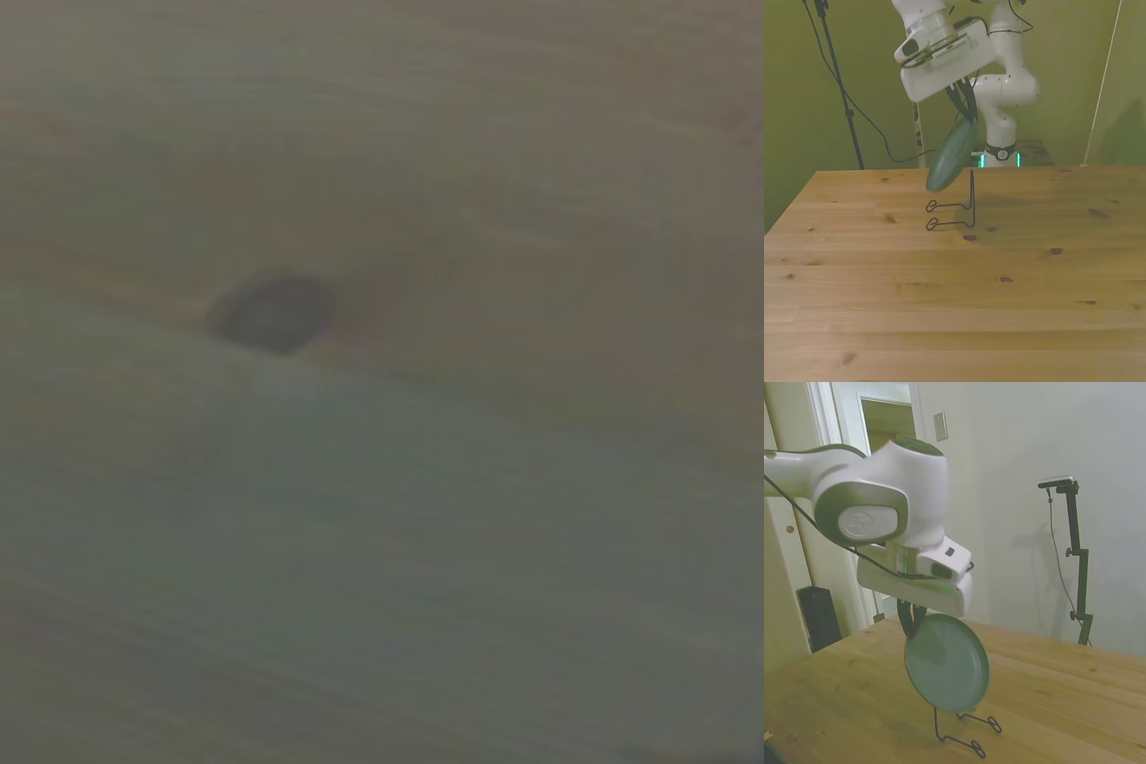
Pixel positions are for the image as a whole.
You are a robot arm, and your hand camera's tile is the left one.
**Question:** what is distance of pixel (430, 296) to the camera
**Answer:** 45.2 cm

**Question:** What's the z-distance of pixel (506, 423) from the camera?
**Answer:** 43.7 cm

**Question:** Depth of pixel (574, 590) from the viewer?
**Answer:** 42.0 cm

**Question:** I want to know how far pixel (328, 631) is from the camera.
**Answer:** 43.0 cm

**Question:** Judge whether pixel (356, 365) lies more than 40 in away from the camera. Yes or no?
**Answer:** no

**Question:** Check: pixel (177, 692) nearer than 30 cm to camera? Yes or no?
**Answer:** no

